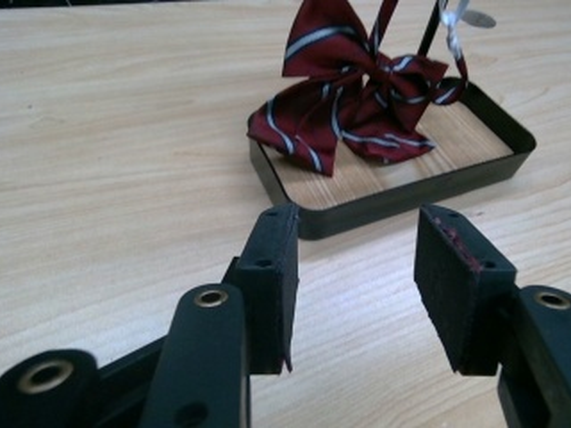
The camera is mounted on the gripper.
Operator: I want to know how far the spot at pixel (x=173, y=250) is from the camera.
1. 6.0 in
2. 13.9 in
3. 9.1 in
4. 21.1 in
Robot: 3
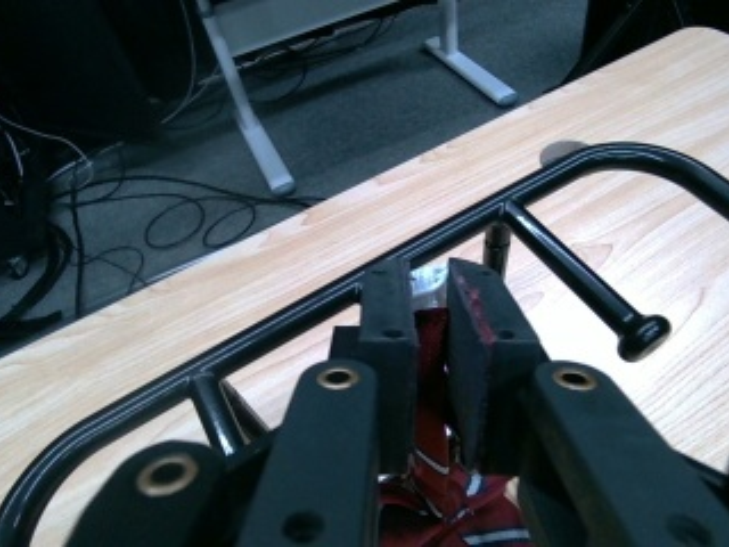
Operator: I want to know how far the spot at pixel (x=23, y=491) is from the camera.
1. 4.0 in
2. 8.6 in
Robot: 1
